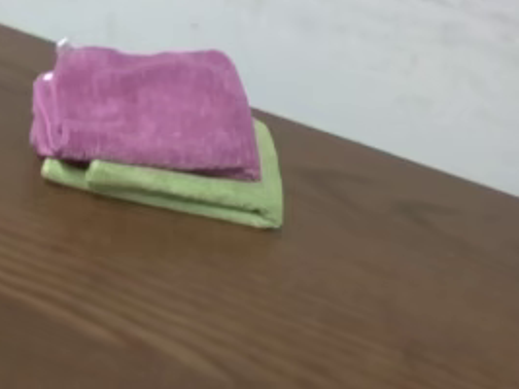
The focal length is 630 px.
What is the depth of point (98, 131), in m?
0.421
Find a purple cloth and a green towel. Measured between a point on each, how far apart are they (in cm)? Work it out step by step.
Purple cloth: pixel (138, 109), depth ≈ 44.1 cm
Green towel: pixel (242, 203), depth ≈ 44.1 cm
Difference in the image plane ≈ 9.7 cm
Depth difference = 44.1 − 44.1 = 0.0 cm
Straight-line distance = √(difference in the image plane² + depth difference²) = √(9.7² + 0.0²) = 9.7 cm
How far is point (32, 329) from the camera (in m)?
0.323
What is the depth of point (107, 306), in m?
0.350
